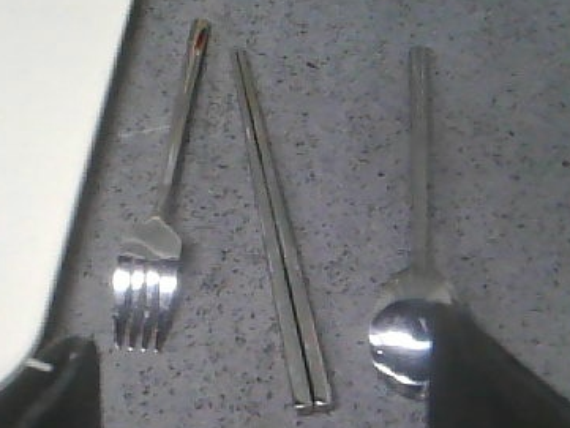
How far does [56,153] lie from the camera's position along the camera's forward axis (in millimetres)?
339

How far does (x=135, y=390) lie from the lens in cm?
28.0

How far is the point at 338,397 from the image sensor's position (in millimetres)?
282

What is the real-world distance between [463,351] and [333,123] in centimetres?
26.0

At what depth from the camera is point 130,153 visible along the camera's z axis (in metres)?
0.343

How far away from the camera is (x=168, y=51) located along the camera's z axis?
0.382 metres

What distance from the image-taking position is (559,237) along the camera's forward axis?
326mm

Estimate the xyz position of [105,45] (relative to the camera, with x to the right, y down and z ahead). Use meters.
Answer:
(-0.089, -0.084, 0.379)

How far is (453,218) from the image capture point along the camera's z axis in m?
0.330

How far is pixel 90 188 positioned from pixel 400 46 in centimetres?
17.0

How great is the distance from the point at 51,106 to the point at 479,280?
20.4 cm

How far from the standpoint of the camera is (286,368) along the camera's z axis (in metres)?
0.288

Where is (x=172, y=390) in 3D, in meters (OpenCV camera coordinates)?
(-0.040, 0.063, 0.281)

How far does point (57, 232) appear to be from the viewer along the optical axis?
301 mm

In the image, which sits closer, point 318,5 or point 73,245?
point 73,245

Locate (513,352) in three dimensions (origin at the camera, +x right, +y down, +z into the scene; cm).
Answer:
(8.4, 5.1, 29.5)

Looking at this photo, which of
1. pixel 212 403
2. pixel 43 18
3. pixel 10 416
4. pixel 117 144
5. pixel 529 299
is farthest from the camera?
pixel 43 18

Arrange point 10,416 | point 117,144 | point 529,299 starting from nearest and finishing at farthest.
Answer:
point 10,416 → point 529,299 → point 117,144

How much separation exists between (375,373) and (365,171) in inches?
3.70

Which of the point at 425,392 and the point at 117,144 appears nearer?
the point at 425,392

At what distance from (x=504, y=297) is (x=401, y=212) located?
5.3 centimetres

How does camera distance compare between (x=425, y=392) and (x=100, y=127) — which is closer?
(x=425, y=392)
